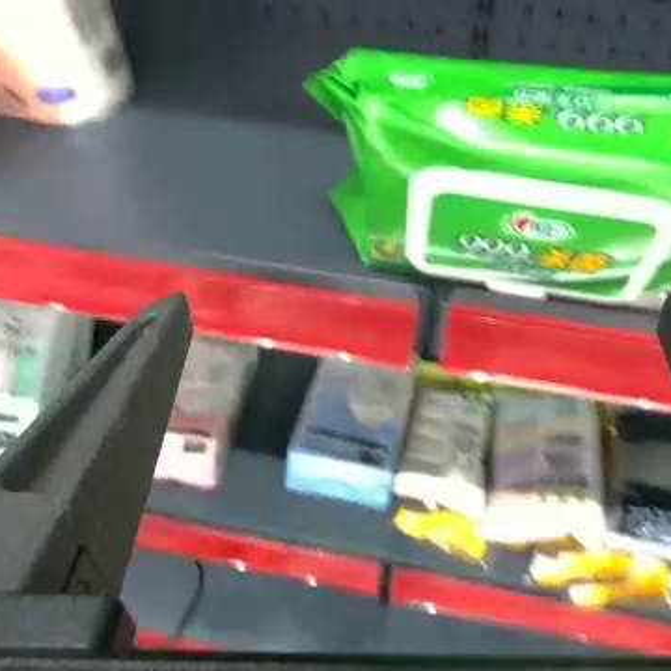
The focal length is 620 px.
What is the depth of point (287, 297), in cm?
33.7
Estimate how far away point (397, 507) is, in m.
0.674
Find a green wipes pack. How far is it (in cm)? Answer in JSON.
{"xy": [548, 179], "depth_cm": 25.4}
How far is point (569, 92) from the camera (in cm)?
27.4
